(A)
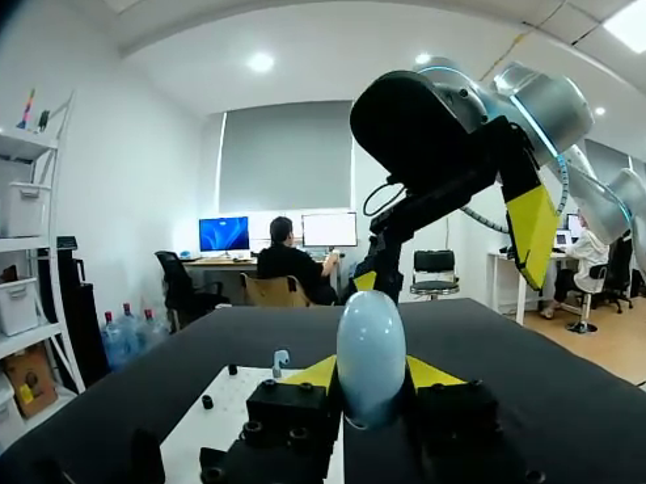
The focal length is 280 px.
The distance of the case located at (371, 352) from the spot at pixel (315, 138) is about 3.08m.
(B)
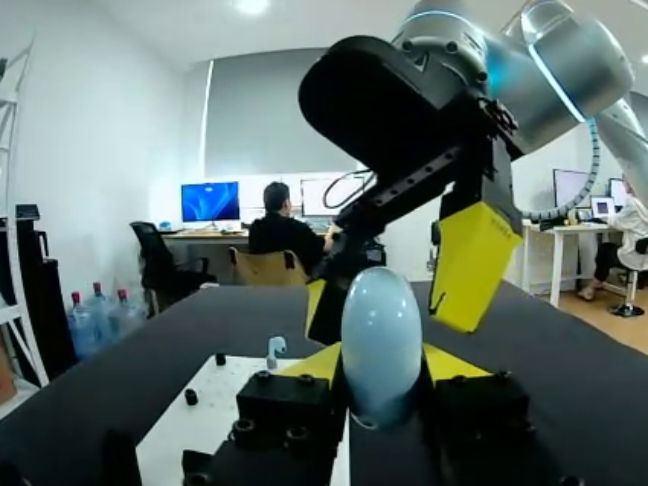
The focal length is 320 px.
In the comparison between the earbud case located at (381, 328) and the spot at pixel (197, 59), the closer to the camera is the earbud case located at (381, 328).
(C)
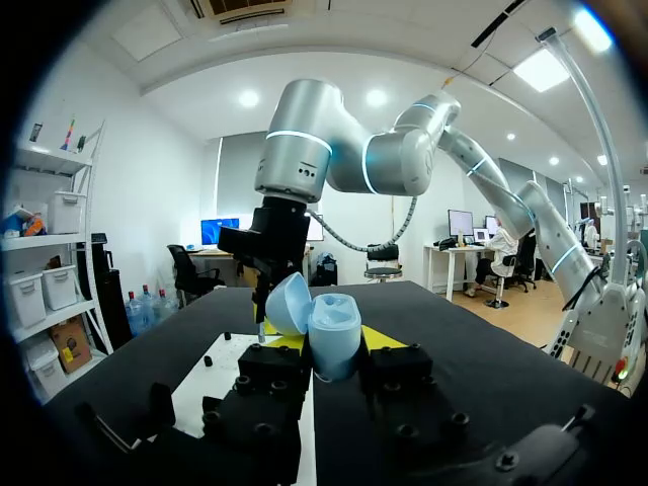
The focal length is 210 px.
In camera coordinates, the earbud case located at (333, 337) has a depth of 0.09m.
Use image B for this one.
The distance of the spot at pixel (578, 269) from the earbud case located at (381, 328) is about 3.41m.
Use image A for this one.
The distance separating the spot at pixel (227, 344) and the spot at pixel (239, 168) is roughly 2.93m.
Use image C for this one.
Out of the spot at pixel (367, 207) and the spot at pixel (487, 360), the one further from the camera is the spot at pixel (367, 207).
